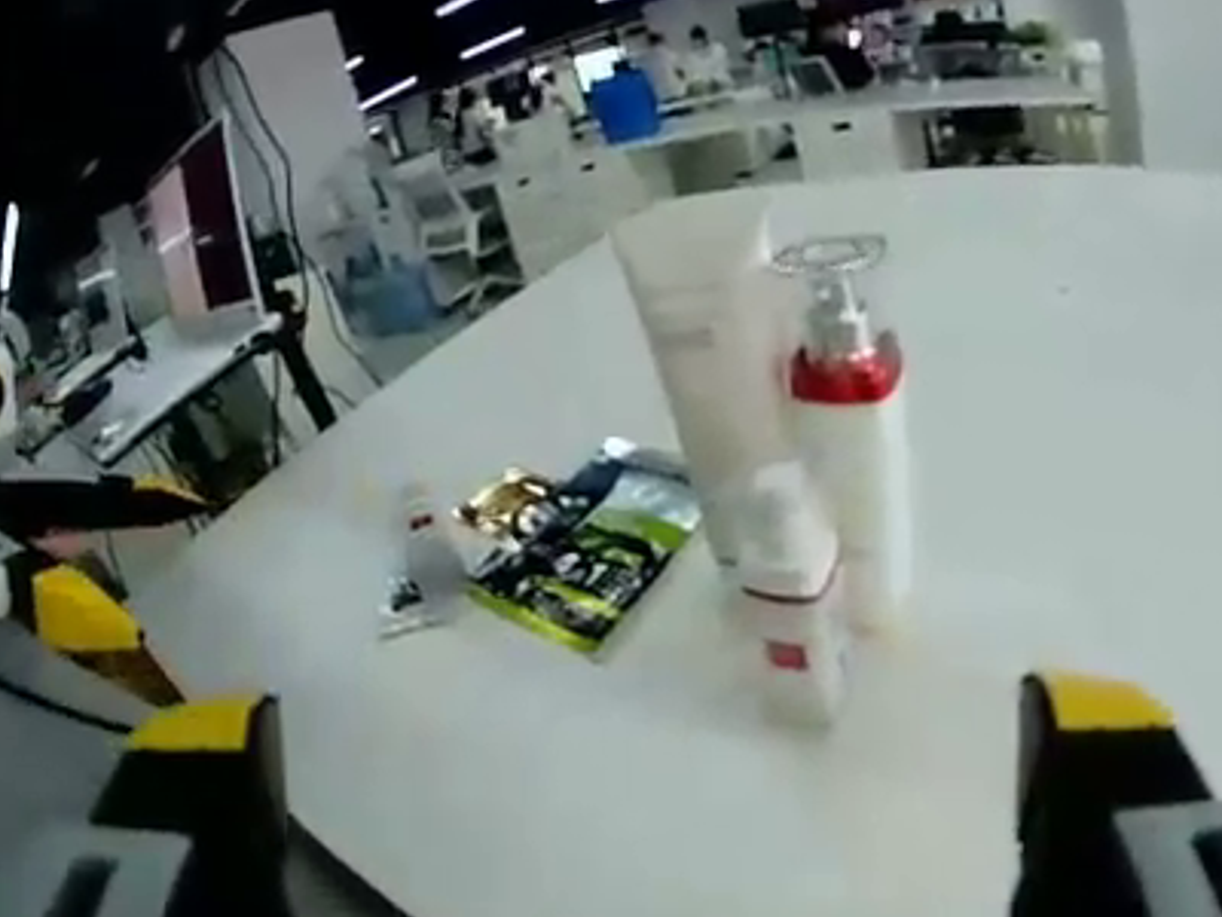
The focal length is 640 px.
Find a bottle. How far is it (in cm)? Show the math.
Position in the image: (786, 551)
Endpoints: (742, 600), (837, 591)
Size in the image = sqrt((837 - 742)^2 + (600 - 591)^2) = 95 px
Actual size ≈ 3.0 cm
Depth = focal length * actual size / size in the image = 640 * 3.0 / 95 = 20.2 cm
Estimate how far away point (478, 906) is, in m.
0.18
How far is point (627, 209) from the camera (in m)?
2.86
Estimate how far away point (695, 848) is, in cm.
19.3
